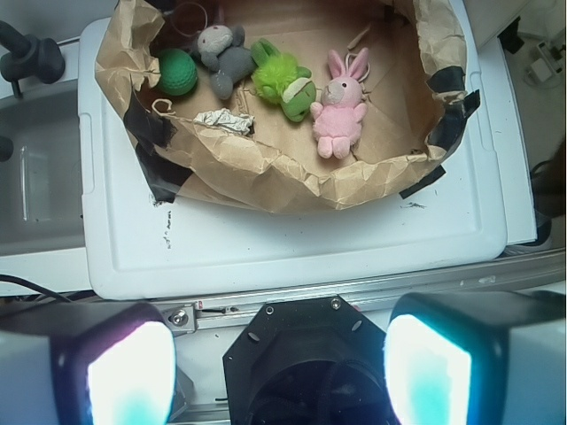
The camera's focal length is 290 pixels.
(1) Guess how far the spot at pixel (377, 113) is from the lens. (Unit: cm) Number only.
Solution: 26.9
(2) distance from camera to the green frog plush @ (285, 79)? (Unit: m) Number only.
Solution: 0.249
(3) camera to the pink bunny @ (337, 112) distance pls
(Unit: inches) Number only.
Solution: 9.8
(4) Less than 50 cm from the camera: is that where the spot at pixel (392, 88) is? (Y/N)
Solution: Y.
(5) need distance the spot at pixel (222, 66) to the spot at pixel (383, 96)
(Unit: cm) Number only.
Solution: 15.0
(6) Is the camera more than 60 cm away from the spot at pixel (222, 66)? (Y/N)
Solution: N.
